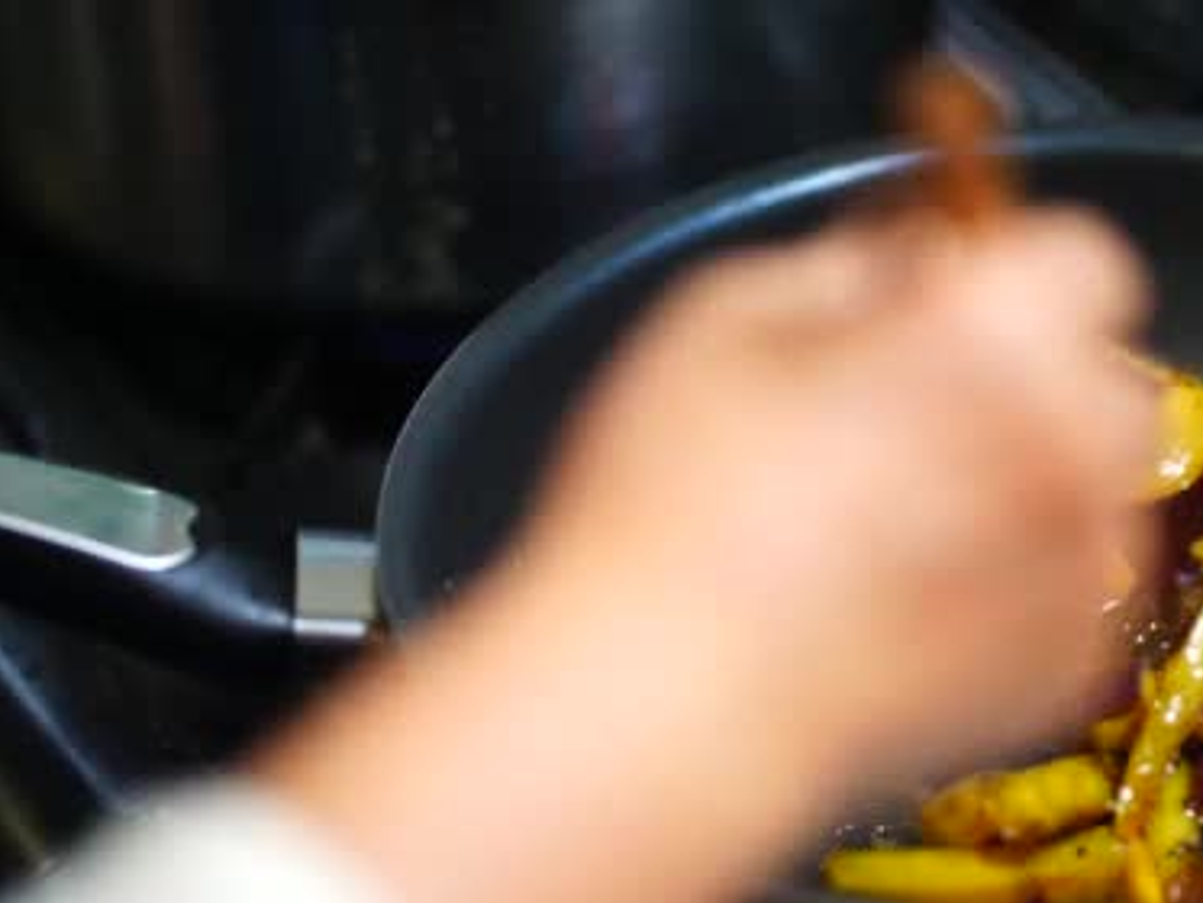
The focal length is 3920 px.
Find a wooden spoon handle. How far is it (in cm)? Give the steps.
Position in the image: (956, 140)
Opposite edges: (927, 59), (985, 224)
Span in pixels = sqrt((985 - 927)^2 + (224 - 59)^2) = 175 px
Real span: about 3.0 cm
Depth = focal length * real span / span in pixels = 3920 * 3.0 / 175 = 67.2 cm
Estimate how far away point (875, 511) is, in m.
0.545
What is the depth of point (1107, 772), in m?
0.594
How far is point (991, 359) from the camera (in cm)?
56.4
